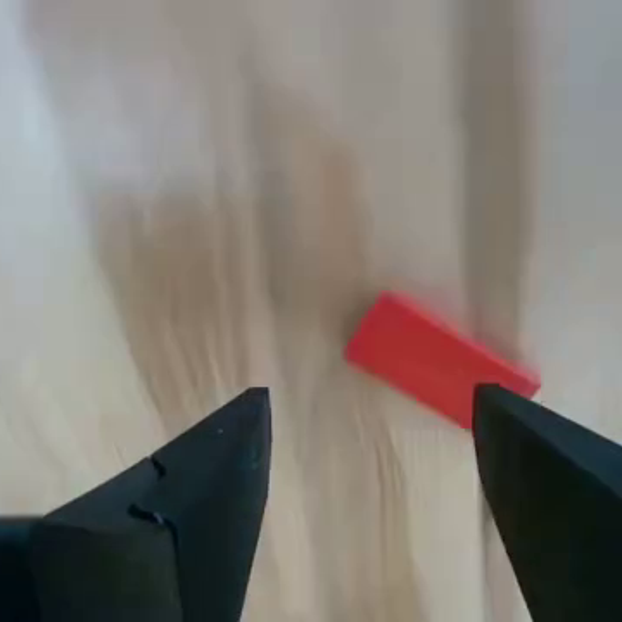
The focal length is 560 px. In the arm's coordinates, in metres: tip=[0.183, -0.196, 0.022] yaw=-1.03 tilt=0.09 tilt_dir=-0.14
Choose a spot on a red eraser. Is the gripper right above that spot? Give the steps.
Red eraser: pixel (406, 346)
Where the gripper would land: (357, 357)
Error right in the picture: about 0.012 m
Error up in the picture: about 0.002 m
Picture right, in the arm's axes = (cos(yaw), sin(yaw)) = (cos(-1.03), sin(-1.03)) = (0.515, -0.857)
Picture up, in the arm's axes = (-sin(yaw), cos(yaw)) = (0.857, 0.515)
Move = error right * picture right + error up * picture up = 0.012 * (0.515, -0.857) + 0.002 * (0.857, 0.515) = (0.008, -0.009) m
New position = tip + move = (0.183, -0.196) + (0.008, -0.009) = (0.191, -0.205) m
Distance to move = sqrt(0.008^2 + (-0.009)^2) = 0.012 m
Lined up (within 0.02 m)? 0.012 < 0.02, so yes
